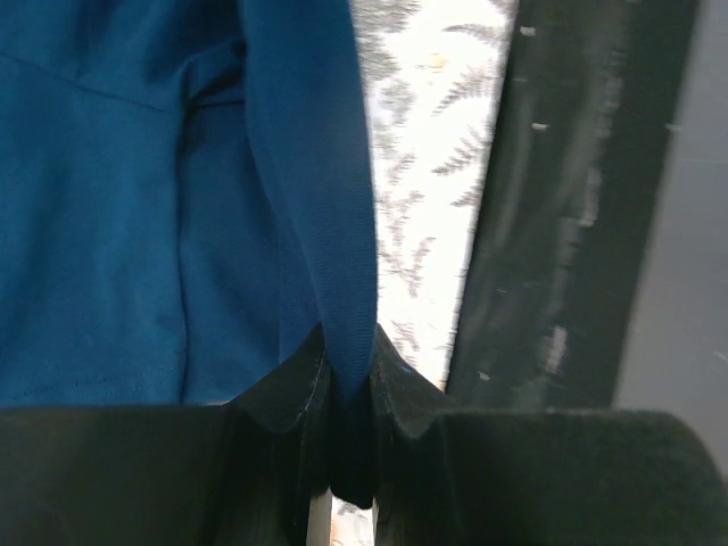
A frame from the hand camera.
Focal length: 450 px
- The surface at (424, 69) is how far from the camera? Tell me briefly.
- Close to 8.8in.
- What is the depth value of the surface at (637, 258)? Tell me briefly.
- 11.0in or so.
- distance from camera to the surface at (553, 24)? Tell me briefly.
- 9.7in or so.
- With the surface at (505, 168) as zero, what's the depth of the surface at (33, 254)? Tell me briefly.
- Close to -2.8in.
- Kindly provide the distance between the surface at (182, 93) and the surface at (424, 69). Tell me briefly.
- Roughly 4.7in.
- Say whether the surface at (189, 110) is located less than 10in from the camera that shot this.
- yes
